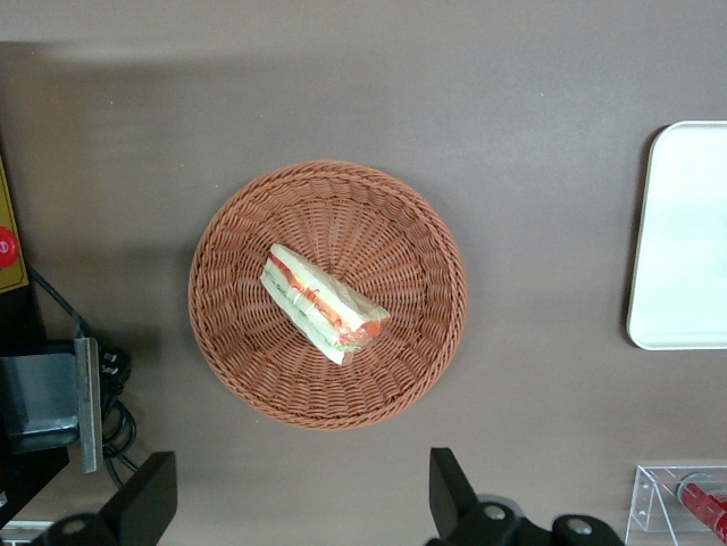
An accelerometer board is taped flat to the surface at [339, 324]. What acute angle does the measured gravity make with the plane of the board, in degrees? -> 50
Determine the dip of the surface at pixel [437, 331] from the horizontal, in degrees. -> 60
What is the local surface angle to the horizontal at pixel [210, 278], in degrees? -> 62
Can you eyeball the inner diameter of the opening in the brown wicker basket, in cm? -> 27.3
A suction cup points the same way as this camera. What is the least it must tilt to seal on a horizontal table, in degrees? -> 11
